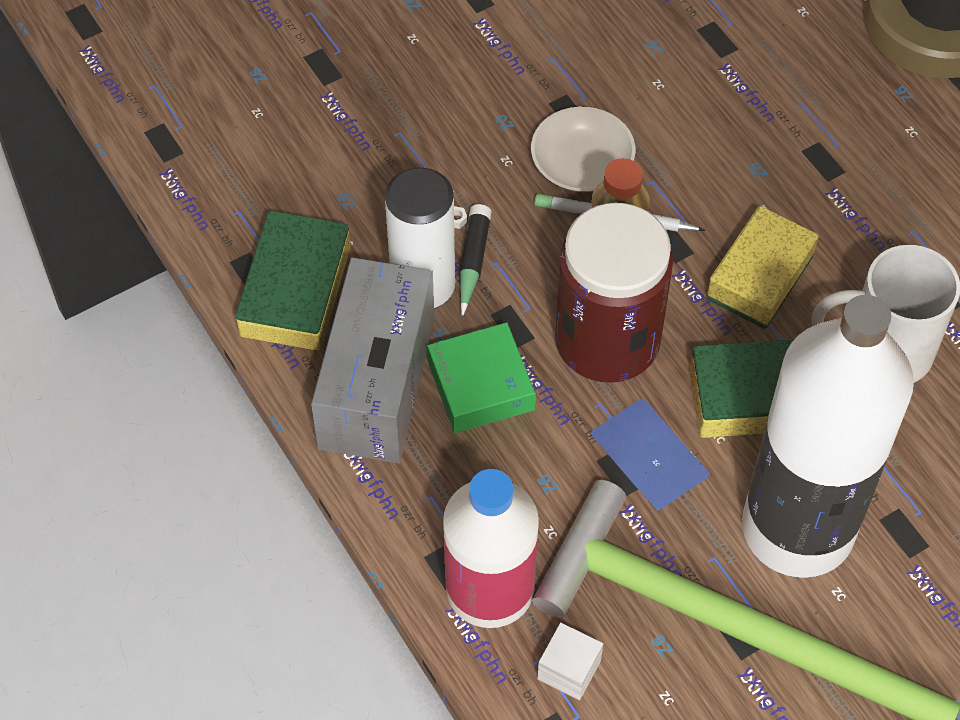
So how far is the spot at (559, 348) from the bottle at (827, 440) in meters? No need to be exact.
0.3 meters
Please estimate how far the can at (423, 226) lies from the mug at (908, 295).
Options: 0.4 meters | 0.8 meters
0.4 meters
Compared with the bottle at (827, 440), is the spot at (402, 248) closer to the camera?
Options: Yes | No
No
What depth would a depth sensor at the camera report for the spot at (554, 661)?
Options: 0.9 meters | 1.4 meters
1.4 meters
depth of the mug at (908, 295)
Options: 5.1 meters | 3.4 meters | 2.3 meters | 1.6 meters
1.6 meters
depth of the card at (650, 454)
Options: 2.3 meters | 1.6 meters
1.6 meters
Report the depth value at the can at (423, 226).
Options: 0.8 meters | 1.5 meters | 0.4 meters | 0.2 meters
1.5 meters
